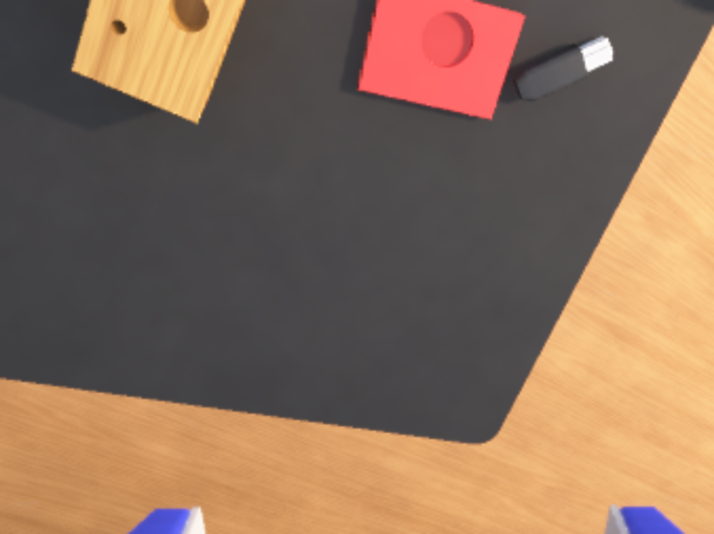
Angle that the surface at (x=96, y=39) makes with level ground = 0 degrees
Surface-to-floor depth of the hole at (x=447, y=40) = 0.004 meters
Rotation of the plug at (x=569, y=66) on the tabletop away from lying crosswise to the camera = 25 degrees
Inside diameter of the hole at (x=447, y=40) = 0.027 meters
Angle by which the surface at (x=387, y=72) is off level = 0 degrees
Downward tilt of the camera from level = 59 degrees
